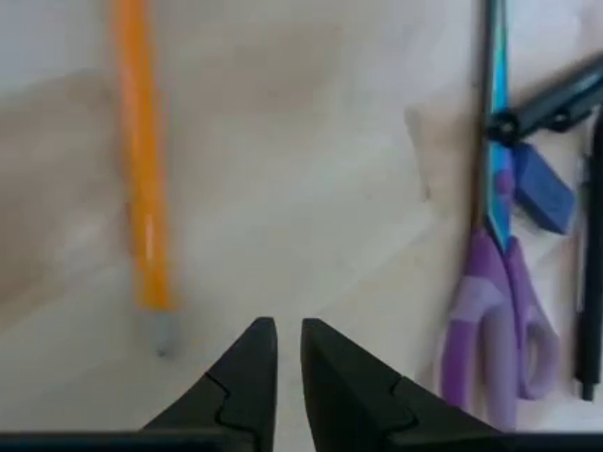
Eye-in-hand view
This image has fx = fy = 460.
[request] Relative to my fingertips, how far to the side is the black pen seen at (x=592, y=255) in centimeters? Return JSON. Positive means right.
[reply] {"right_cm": 15.7}
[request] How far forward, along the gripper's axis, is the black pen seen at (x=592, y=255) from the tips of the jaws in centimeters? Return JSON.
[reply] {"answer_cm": 11.1}
